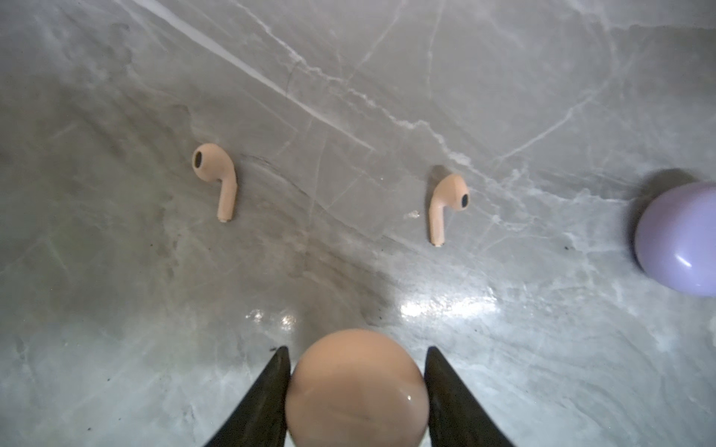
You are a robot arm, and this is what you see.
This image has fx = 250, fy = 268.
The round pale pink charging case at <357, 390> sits 0.077 m from the camera.
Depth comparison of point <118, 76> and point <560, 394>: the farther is point <560, 394>.
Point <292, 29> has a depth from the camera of 0.116 m.
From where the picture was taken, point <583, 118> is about 0.124 m away.
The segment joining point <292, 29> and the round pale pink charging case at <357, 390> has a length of 0.140 m.
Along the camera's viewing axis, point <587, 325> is 0.132 m out.
